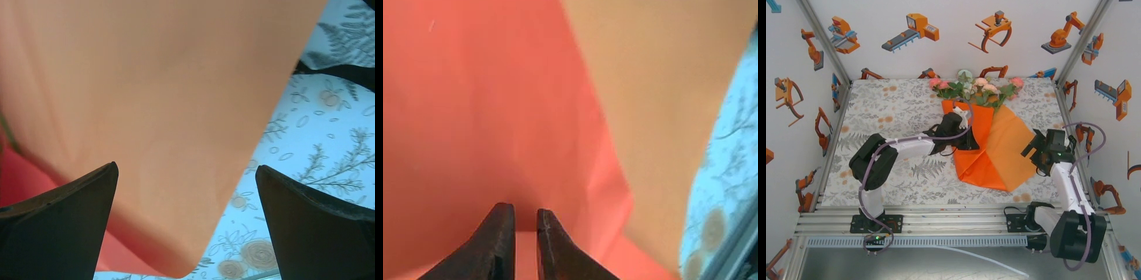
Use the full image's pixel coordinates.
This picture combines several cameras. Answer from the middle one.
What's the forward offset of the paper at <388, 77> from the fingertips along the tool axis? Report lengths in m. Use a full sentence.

The forward distance from the fingertips along the tool axis to the paper at <388, 77> is 0.063 meters.

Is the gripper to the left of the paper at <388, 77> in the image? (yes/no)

no

